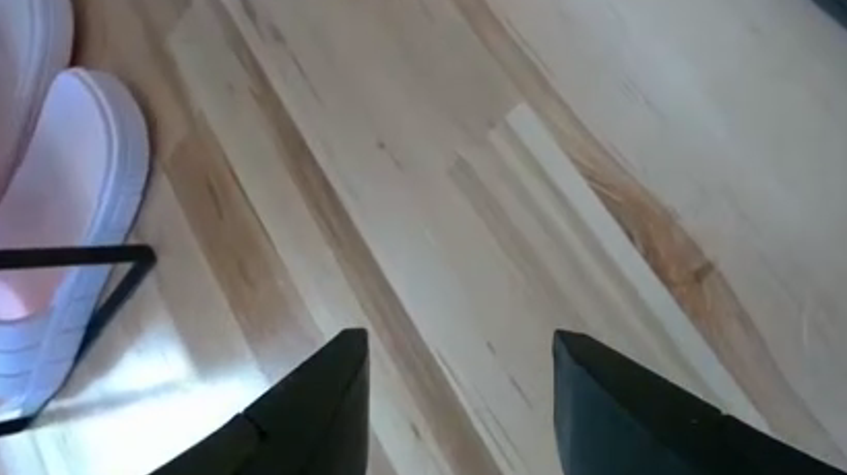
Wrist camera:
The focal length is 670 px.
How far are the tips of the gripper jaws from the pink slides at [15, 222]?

Something like 38 cm.

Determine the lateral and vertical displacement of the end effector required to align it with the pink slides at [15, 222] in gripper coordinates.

Go 25 cm to the left and 7 cm down.

